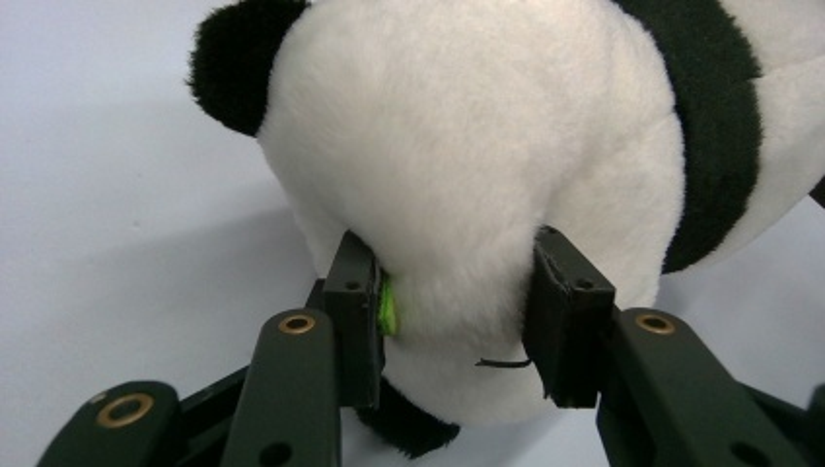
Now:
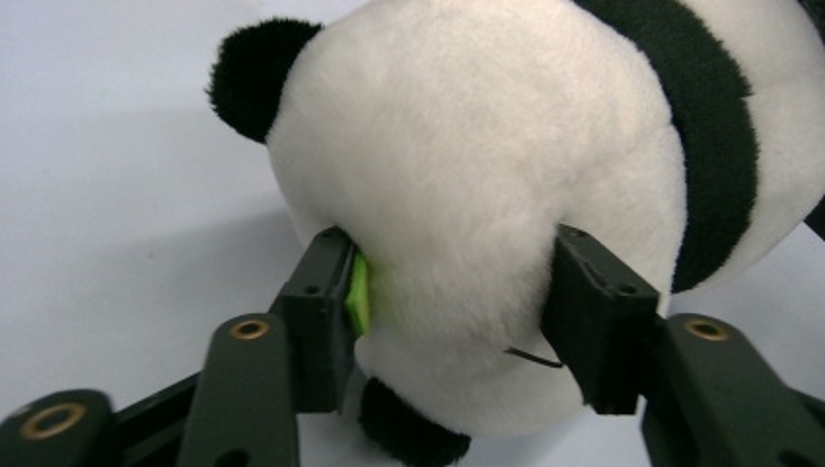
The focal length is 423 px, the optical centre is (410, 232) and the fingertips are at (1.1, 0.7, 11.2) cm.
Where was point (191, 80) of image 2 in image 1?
[167, 69]
